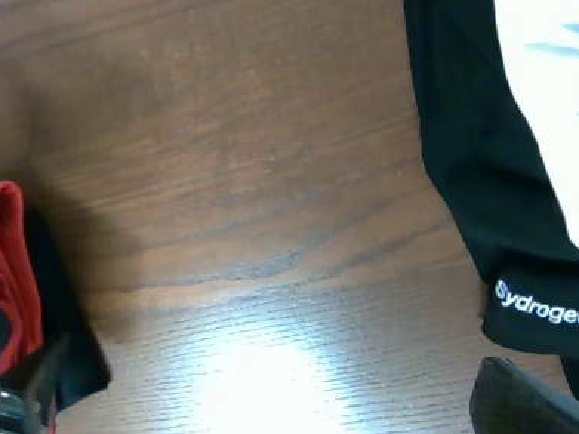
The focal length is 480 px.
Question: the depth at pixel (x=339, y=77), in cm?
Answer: Roughly 29 centimetres from the viewpoint.

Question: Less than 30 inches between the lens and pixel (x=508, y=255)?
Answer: yes

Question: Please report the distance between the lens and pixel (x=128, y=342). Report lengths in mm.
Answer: It's 335 millimetres away.

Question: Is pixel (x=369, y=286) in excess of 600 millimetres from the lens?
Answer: no

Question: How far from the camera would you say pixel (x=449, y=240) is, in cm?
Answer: About 30 centimetres from the camera.

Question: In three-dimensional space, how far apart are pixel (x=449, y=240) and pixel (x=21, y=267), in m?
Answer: Straight line: 0.28 metres.

